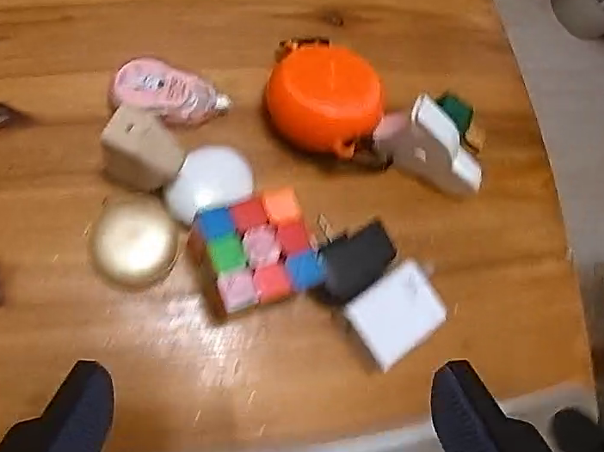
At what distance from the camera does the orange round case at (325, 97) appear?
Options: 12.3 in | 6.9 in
12.3 in

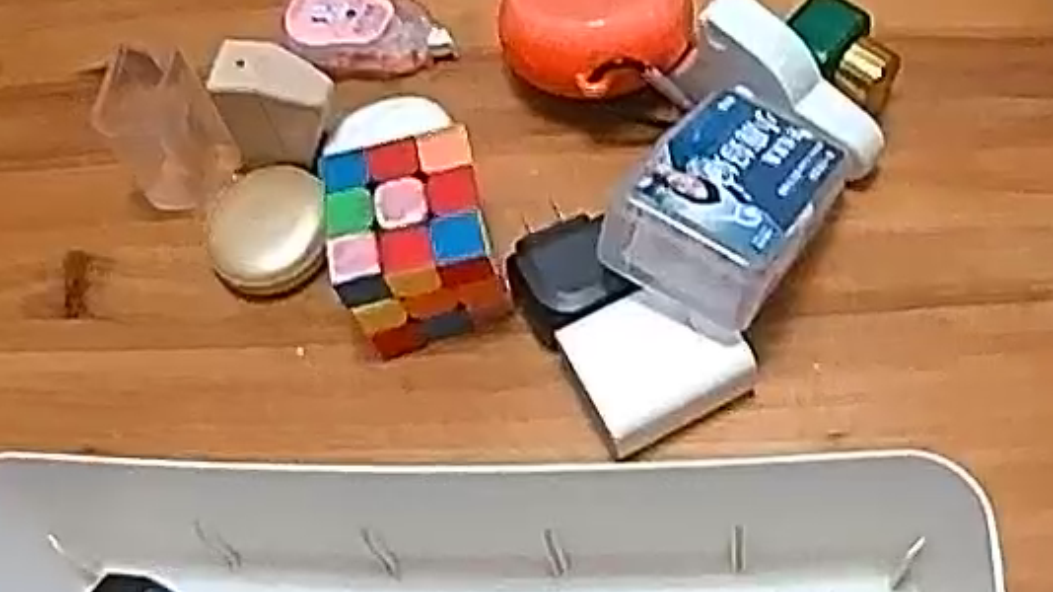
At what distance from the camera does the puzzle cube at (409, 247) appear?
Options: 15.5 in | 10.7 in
15.5 in

